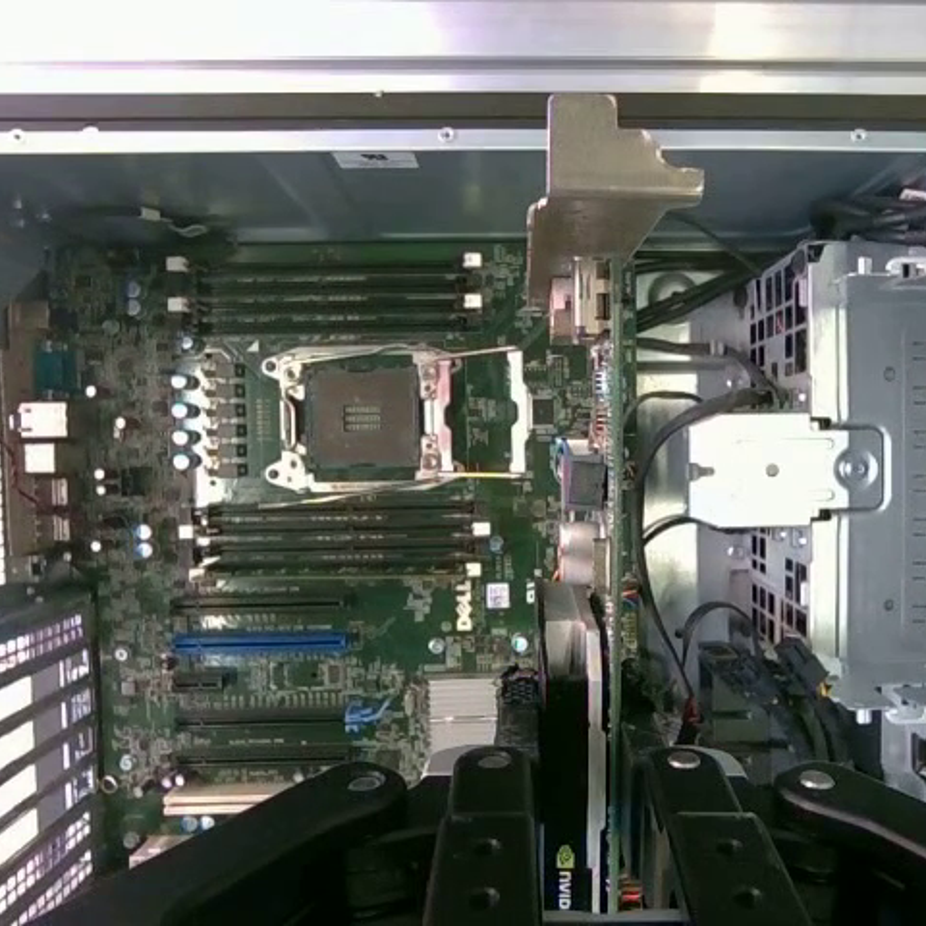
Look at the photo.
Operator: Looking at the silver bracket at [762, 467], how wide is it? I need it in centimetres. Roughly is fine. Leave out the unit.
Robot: 5
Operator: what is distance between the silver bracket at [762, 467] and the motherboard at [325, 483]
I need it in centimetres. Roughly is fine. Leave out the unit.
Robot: 22
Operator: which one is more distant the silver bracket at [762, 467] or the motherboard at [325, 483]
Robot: motherboard
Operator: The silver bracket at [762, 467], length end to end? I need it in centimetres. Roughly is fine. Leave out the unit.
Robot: 8
